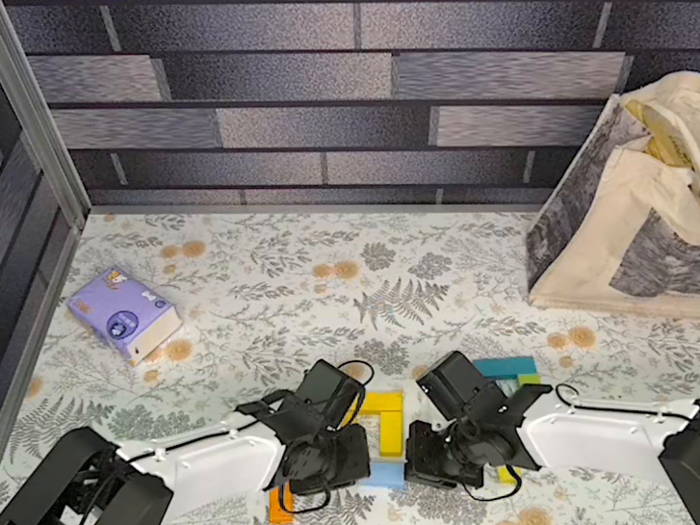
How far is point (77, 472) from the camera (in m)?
0.483
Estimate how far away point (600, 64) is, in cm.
106.1
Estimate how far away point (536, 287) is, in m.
1.095
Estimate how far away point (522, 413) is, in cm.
68.8
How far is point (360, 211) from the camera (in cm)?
125.9
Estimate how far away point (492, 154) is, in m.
1.197
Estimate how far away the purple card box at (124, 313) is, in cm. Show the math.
Real size ≈ 10.0 cm
Edges: (99, 338), (148, 288)
Size in the image = √((148 − 99)² + (338 − 288)²) = 70 px
Focal length ≈ 700 px
Depth = focal length × real size / size in the image = 700 × 10.0 / 70 = 100.0 cm
